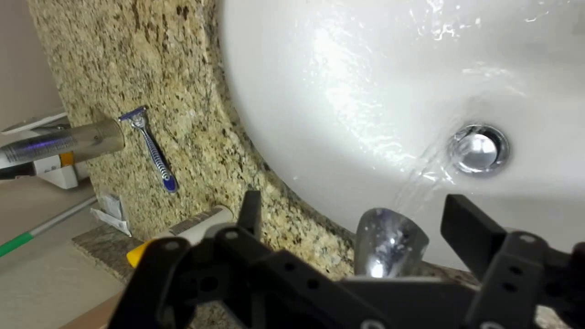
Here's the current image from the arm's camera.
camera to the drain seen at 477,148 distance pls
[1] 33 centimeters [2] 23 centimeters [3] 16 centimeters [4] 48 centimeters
[1]
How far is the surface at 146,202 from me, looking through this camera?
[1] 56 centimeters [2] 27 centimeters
[1]
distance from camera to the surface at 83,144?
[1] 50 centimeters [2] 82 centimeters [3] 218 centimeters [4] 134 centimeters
[1]
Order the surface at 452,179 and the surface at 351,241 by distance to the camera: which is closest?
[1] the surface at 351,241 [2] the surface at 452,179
[1]
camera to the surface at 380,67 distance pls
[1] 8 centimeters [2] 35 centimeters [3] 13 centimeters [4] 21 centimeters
[2]
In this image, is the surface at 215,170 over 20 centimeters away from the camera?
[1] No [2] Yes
[2]
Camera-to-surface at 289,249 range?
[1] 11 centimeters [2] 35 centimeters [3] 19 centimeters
[2]
